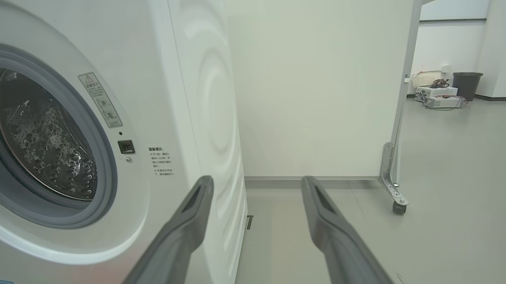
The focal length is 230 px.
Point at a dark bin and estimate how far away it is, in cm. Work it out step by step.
Pixel: (465, 83)
Opposite edges: (453, 79), (476, 87)
Apparent size = √((476 − 453)² + (87 − 79)²) = 24 px
Physical size ≈ 22.8 cm
Depth = focal length × physical size ÷ apparent size = 230 × 22.8 ÷ 24 = 218.5 cm
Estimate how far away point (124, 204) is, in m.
0.393
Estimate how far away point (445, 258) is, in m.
0.661
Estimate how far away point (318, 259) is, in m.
0.696
